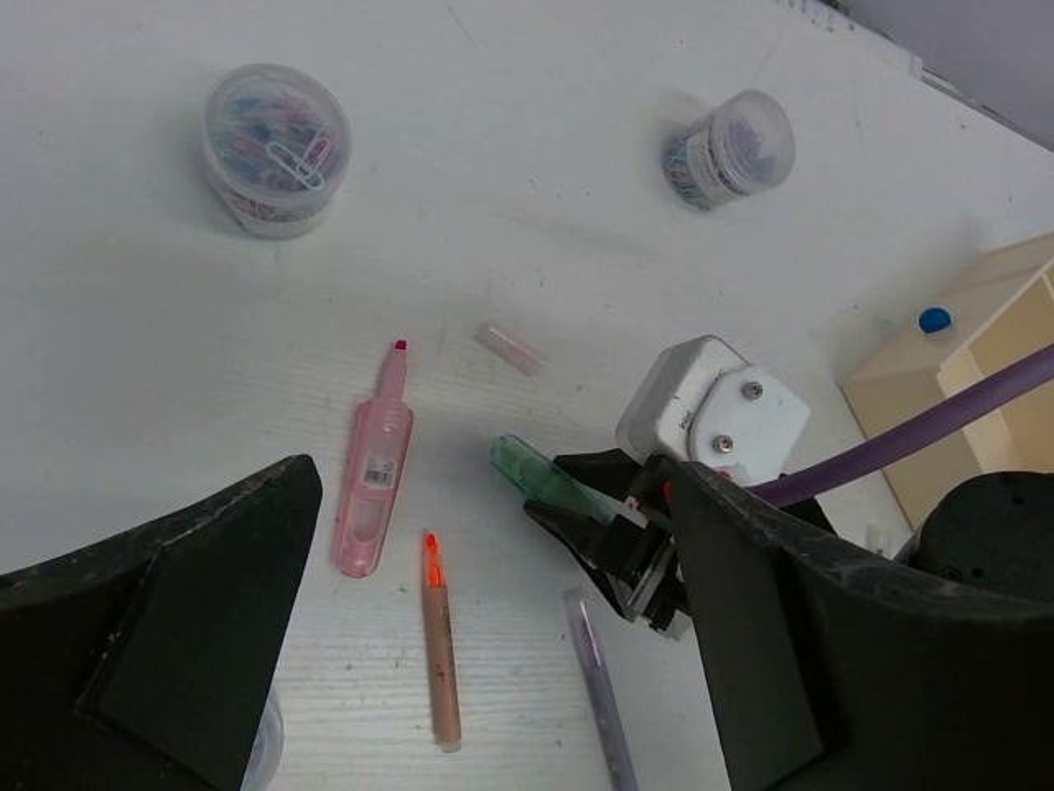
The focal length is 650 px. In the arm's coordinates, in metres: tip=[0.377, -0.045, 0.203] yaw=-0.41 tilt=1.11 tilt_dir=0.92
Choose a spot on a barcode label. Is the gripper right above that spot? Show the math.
Barcode label: at (379, 473)
Where the gripper would land: (347, 493)
Offset right in the picture ≈ 0.014 m
Offset up in the picture ≈ 0.010 m
Picture right, in the arm's axes = (cos(yaw), sin(yaw)) = (cos(-0.41), sin(-0.41)) = (0.917, -0.399)
Picture up, in the arm's axes = (-sin(yaw), cos(yaw)) = (0.399, 0.917)
Move = offset right × picture right + offset up × picture up = 0.014 × (0.917, -0.399) + 0.010 × (0.399, 0.917) = (0.017, 0.004) m
Goal = tip + move = (0.377, -0.045) + (0.017, 0.004) = (0.394, -0.041) m
Distance to move = √(0.017² + 0.004²) = 0.017 m
Lined up (within 0.02 m)? 0.017 < 0.02, so yes
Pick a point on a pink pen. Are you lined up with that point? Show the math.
Pink pen: at (382, 419)
Where the gripper would land: (347, 493)
Offset right in the picture ≈ 0.015 m
Offset up in the picture ≈ 0.036 m
Picture right, in the arm's axes = (cos(yaw), sin(yaw)) = (cos(-0.41), sin(-0.41)) = (0.917, -0.399)
Picture up, in the arm's axes = (-sin(yaw), cos(yaw)) = (0.399, 0.917)
Move = offset right × picture right + offset up × picture up = 0.015 × (0.917, -0.399) + 0.036 × (0.399, 0.917) = (0.028, 0.027) m
Goal = tip + move = (0.377, -0.045) + (0.028, 0.027) = (0.405, -0.018) m
Distance to move = √(0.028² + 0.027²) = 0.039 m
Lined up (within 0.02 m)? 0.039 ≥ 0.02, so no
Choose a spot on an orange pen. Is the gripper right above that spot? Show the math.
Orange pen: at (437, 605)
Where the gripper would land: (347, 493)
Offset right in the picture ≈ 0.047 m
Offset up in the picture ≈ -0.055 m
Picture right, in the arm's axes = (cos(yaw), sin(yaw)) = (cos(-0.41), sin(-0.41)) = (0.917, -0.399)
Picture up, in the arm's axes = (-sin(yaw), cos(yaw)) = (0.399, 0.917)
Move = offset right × picture right + offset up × picture up = 0.047 × (0.917, -0.399) + (-0.055) × (0.399, 0.917) = (0.021, -0.069) m
Goal = tip + move = (0.377, -0.045) + (0.021, -0.069) = (0.398, -0.114) m
Distance to move = √(0.021² + (-0.069)²) = 0.072 m
Lined up (within 0.02 m)? 0.072 ≥ 0.02, so no
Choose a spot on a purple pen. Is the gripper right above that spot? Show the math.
Purple pen: at (598, 683)
Where the gripper would land: (347, 493)
Offset right in the picture ≈ 0.141 m
Offset up in the picture ≈ -0.101 m
Picture right, in the arm's axes = (cos(yaw), sin(yaw)) = (cos(-0.41), sin(-0.41)) = (0.917, -0.399)
Picture up, in the arm's axes = (-sin(yaw), cos(yaw)) = (0.399, 0.917)
Move = offset right × picture right + offset up × picture up = 0.141 × (0.917, -0.399) + (-0.101) × (0.399, 0.917) = (0.089, -0.149) m
Goal = tip + move = (0.377, -0.045) + (0.089, -0.149) = (0.466, -0.194) m
Distance to move = √(0.089² + (-0.149)²) = 0.174 m
Lined up (within 0.02 m)? 0.174 ≥ 0.02, so no
